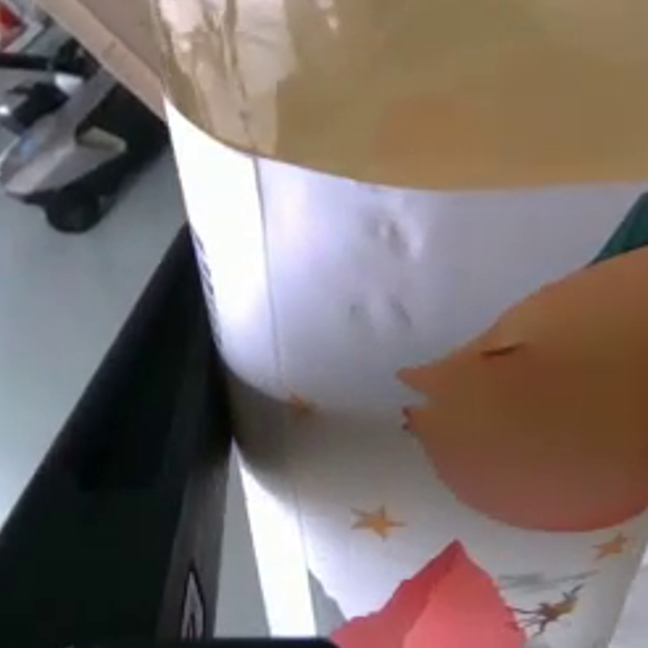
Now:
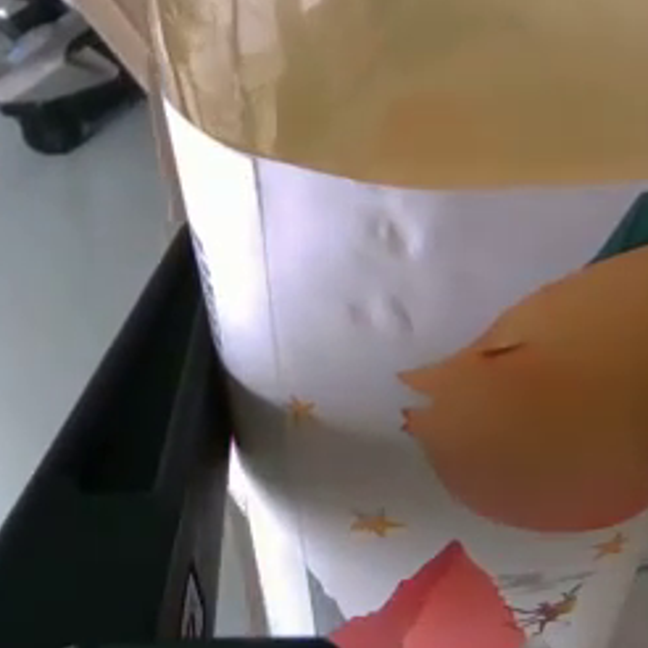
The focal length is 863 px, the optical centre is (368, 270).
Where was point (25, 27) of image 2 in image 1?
[28, 120]
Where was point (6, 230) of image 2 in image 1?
[46, 311]
